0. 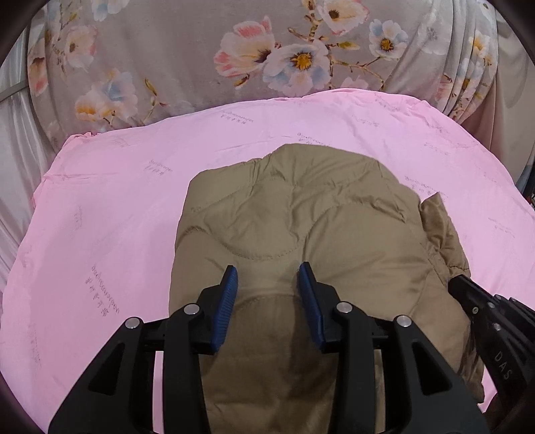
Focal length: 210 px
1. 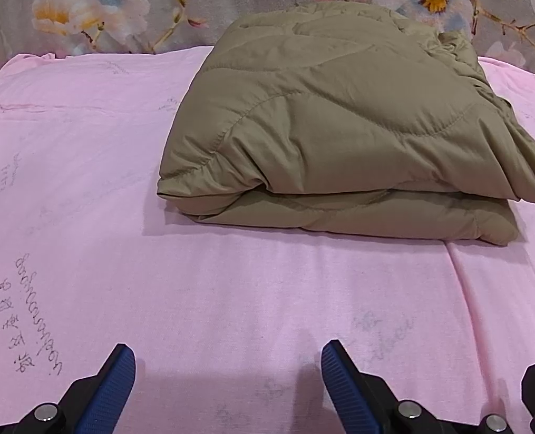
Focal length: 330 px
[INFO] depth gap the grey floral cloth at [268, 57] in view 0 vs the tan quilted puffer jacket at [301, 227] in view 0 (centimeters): 32.9
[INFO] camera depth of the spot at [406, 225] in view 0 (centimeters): 13.9
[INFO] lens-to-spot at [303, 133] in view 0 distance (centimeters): 42.5
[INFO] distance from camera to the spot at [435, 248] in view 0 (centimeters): 13.2
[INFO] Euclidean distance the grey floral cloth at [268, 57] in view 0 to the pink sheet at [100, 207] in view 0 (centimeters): 58.3
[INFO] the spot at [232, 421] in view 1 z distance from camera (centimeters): 10.7
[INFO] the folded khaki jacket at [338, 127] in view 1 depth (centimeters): 16.0
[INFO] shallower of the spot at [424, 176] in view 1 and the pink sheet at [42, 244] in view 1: spot at [424, 176] in view 1
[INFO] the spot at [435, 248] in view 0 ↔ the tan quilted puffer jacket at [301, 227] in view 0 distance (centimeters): 12.3
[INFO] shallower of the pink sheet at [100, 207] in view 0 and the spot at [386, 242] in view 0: spot at [386, 242] in view 0
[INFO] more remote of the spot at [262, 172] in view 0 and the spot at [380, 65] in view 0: spot at [380, 65] in view 0
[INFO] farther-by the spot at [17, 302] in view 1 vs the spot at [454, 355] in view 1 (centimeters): 2.2
